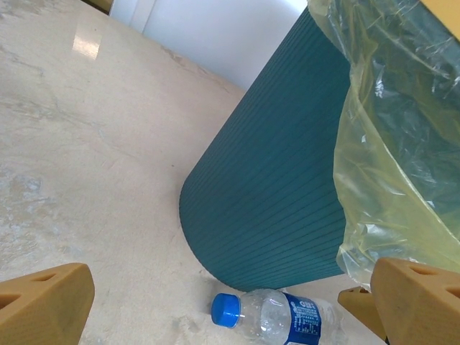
Moving straight from the camera at a steady speed, which of the bottle at x=277, y=320 or the yellow-green liner at x=388, y=165 would be reached sooner?
A: the bottle
B: the yellow-green liner
B
If someone named the wrong side of the yellow-green liner at x=388, y=165 for the bottle at x=277, y=320 from the camera's view, which side would a correction say: right or left?
A: left
B: right
A
Which of the bottle at x=277, y=320 or the yellow-green liner at x=388, y=165 sits with a smaller gap to the image's upper border?
A: the bottle
B: the yellow-green liner
B
If the arm must stay on the far side of the yellow-green liner at x=388, y=165 from the bottle at x=277, y=320, which side of the yellow-green liner at x=388, y=165 should it be on, left or right?
A: left
B: right
B
Rotate this image 180 degrees: would the bottle at x=277, y=320 then appear lower than the yellow-green liner at x=388, y=165?
A: yes
B: no
B
